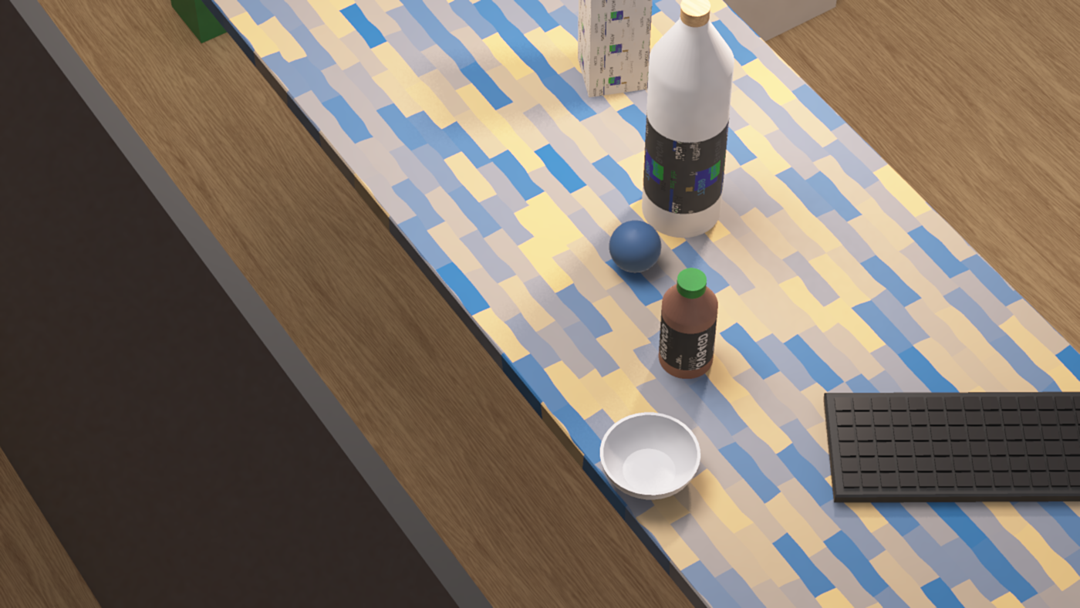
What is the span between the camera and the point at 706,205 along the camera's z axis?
2556 millimetres

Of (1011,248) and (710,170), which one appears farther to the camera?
(1011,248)

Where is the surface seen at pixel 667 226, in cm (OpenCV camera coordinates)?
(14.0, -8.5, 257.8)

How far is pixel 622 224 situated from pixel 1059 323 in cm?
129.0

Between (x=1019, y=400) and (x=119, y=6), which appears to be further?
(x=119, y=6)

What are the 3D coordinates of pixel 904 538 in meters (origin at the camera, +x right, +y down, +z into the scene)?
(0.363, 0.234, 2.343)

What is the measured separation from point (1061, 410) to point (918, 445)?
0.521 feet

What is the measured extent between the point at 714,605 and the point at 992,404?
14.76 inches

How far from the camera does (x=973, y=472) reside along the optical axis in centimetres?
237.6

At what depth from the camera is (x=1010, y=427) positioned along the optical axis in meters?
2.407

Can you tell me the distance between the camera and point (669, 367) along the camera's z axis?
2.463 m

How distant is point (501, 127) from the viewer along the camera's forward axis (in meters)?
2.691

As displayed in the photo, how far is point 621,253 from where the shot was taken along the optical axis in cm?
252.1

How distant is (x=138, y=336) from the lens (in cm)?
222.9

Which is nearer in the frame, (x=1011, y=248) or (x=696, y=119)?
(x=696, y=119)

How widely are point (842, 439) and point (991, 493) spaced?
0.521 feet

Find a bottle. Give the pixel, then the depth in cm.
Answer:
(686,125), 244.6 cm

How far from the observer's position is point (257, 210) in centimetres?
375.0

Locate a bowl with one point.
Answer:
(649,455)
